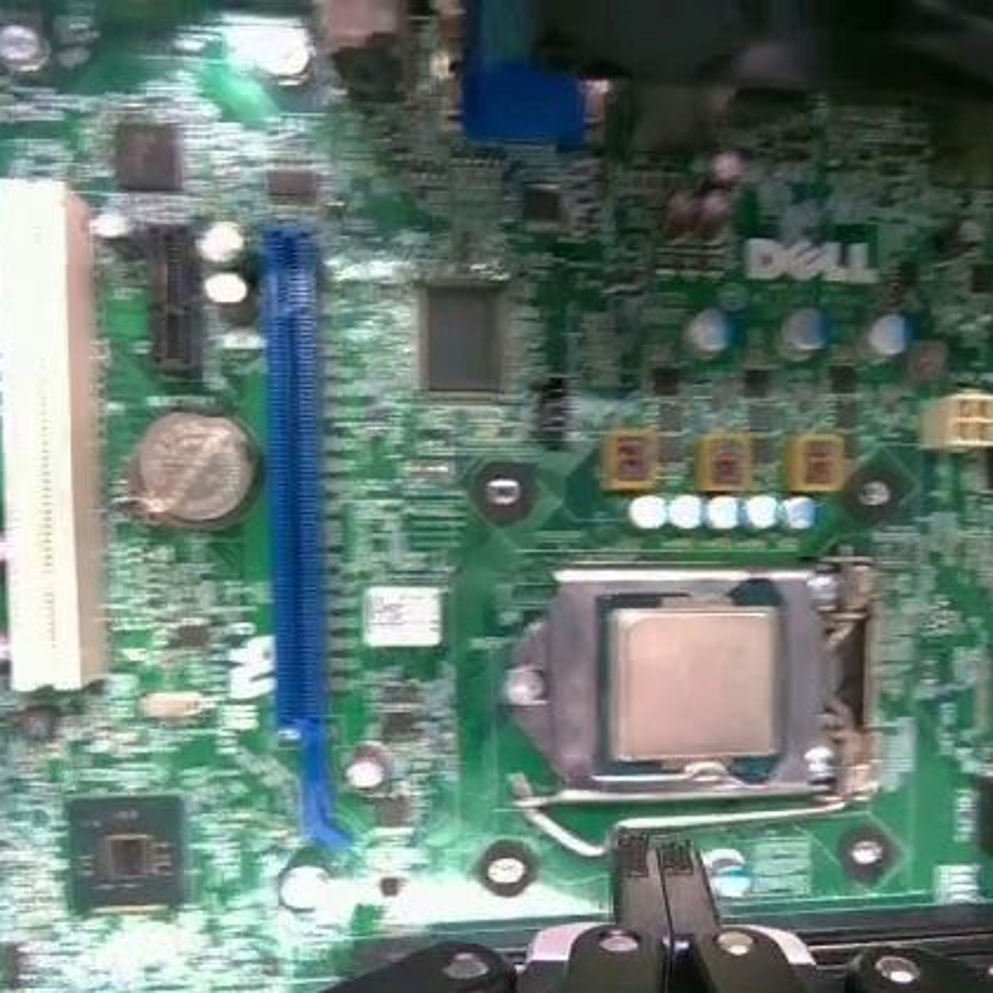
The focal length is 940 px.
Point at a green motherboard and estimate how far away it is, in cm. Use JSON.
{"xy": [409, 451], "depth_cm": 18.0}
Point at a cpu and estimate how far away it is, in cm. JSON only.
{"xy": [689, 673], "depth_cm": 18.4}
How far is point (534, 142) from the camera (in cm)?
17.9
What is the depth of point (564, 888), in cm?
18.9
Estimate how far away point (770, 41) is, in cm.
13.1
